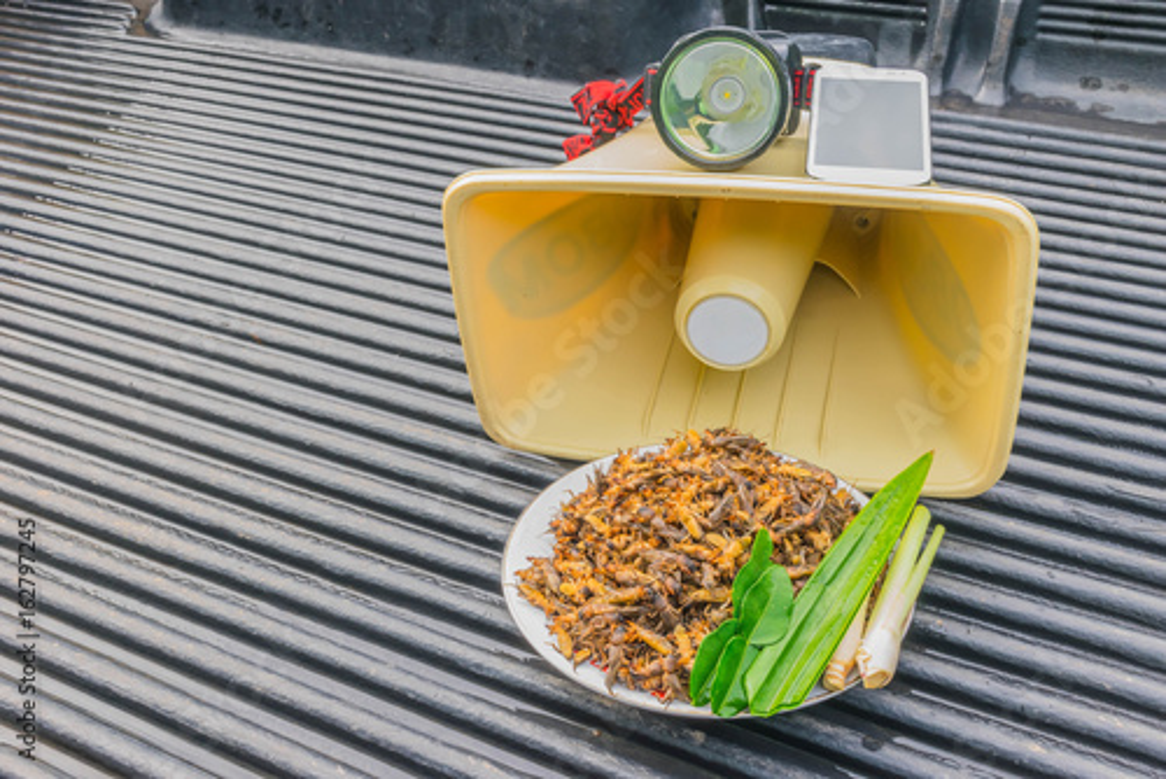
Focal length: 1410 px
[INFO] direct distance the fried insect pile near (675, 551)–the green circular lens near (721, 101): 10.2 inches.
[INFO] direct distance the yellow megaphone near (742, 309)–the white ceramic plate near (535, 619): 8.4 inches.
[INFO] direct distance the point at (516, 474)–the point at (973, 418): 11.1 inches.
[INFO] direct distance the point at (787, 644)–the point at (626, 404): 9.0 inches.
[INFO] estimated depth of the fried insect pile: 28.6 inches.
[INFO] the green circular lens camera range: 31.4 inches.
